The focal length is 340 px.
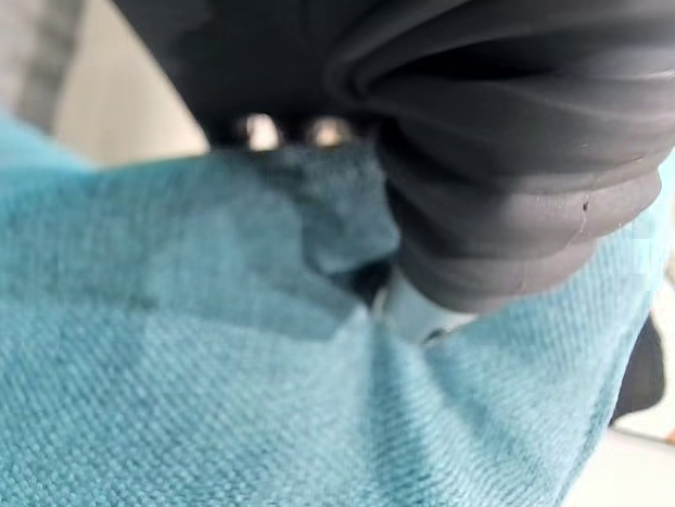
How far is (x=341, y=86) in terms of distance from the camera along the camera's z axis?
0.07 meters

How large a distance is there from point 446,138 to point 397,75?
0.047 ft

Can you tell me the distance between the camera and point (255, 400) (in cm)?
8.4

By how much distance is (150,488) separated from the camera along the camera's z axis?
0.248 feet

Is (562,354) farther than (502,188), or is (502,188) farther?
(562,354)

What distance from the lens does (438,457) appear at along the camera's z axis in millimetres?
88

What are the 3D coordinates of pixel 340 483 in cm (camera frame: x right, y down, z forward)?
(0.1, 5.9, 8.3)

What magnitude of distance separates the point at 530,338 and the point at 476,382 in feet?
0.07

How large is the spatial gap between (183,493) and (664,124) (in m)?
0.12

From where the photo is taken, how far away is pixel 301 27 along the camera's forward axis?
0.227 ft

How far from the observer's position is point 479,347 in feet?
0.33

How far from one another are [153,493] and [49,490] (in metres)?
0.02

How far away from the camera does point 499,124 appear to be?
0.05 meters

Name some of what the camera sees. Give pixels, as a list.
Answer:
- blue cloth (206, 377)

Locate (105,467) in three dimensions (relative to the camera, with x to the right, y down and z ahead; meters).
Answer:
(-0.053, 0.049, 0.076)

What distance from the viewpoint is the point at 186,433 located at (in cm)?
8.0

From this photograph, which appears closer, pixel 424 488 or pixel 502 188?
pixel 502 188
